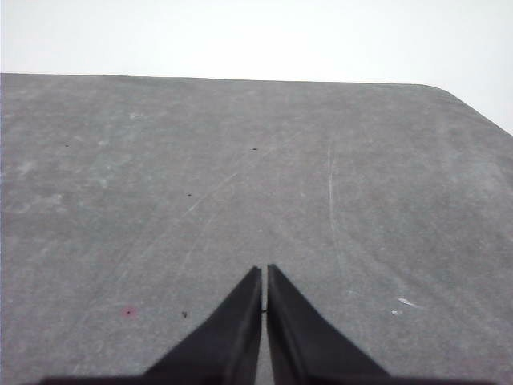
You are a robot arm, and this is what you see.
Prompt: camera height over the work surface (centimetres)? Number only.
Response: 20.8

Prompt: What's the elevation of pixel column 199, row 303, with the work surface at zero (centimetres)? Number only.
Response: 0.0

